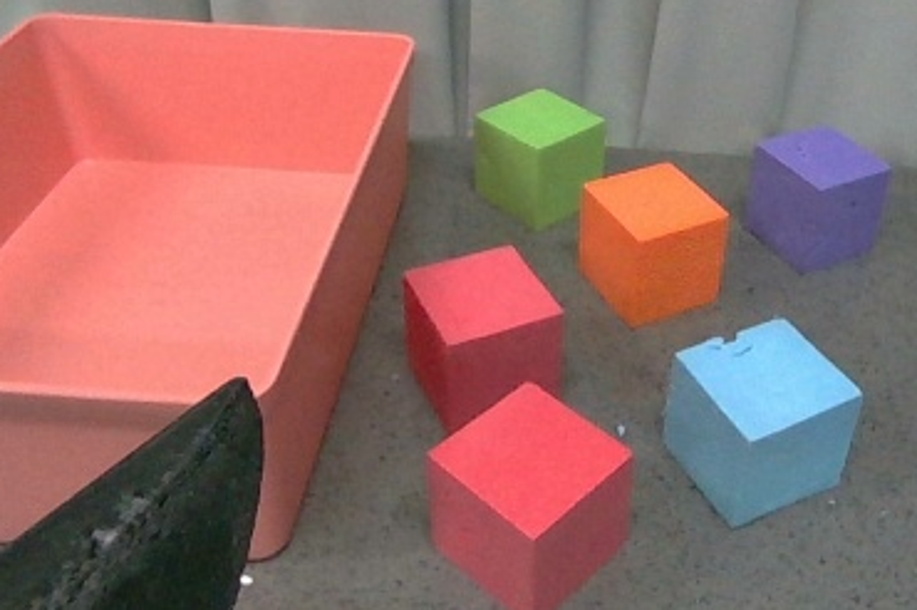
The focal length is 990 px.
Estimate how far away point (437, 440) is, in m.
0.475
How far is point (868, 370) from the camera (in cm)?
53.6
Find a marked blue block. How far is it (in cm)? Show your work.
Pixel: (762, 410)
Edges: (672, 453), (851, 381)
Span in pixels = sqrt((851 - 672)**2 + (453 - 381)**2) = 193 px
True span ~ 8.9 cm
Depth = focal length * true span / span in pixels = 990 * 8.9 / 193 = 45.7 cm
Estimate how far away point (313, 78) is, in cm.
63.5
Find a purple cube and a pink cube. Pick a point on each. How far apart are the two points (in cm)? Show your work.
Purple cube: pixel (816, 187), depth ~ 57.5 cm
Pink cube: pixel (531, 484), depth ~ 37.8 cm
Gap across the image ~ 20.0 cm
Depth gap = 57.5 - 37.8 = 19.7 cm
Distance = sqrt(gap across the image**2 + depth gap**2) = sqrt(20.0**2 + 19.7**2) = 28.1 cm
